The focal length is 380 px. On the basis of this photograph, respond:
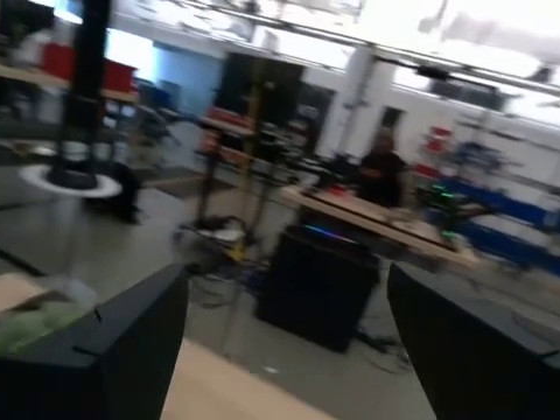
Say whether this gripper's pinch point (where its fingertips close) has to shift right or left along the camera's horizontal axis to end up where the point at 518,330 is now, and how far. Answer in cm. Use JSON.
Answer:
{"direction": "right", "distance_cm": 3.9}

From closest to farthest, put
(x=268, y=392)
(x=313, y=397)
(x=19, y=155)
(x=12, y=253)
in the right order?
(x=268, y=392) < (x=313, y=397) < (x=12, y=253) < (x=19, y=155)

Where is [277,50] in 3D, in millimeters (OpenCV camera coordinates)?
(-43, -1980, 4739)

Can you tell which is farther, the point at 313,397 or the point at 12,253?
the point at 12,253

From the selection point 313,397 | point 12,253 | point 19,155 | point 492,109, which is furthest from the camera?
point 492,109

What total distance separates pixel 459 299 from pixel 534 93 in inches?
203.31

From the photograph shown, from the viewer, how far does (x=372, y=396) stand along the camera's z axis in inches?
77.26

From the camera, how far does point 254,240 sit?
122.41 inches

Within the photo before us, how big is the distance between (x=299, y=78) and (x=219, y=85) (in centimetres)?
55.2

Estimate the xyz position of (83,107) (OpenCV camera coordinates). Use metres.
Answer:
(-0.808, -0.420, 1.505)

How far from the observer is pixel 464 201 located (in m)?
2.486

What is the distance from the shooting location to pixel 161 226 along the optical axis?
10.304 ft

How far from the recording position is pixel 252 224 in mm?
3133

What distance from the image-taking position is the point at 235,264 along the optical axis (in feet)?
9.132

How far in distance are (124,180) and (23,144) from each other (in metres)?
0.751

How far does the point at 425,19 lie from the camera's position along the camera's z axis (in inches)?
169.87

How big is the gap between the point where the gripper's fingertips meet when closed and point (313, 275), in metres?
2.062

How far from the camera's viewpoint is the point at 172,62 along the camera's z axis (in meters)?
4.873

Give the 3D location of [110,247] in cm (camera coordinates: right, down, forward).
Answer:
(-115.8, 25.9, 251.4)

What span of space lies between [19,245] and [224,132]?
4.874ft

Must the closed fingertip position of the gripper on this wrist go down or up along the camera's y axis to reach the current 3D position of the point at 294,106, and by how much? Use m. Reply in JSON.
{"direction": "up", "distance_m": 0.701}

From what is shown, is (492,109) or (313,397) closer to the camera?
(313,397)

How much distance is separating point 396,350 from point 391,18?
11.994 ft

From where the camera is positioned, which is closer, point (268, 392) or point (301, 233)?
point (268, 392)

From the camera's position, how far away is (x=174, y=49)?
4.838 m

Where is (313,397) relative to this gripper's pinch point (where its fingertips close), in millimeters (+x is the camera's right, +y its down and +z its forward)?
(152, 870, 1702)

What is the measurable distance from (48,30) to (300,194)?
2.017 meters
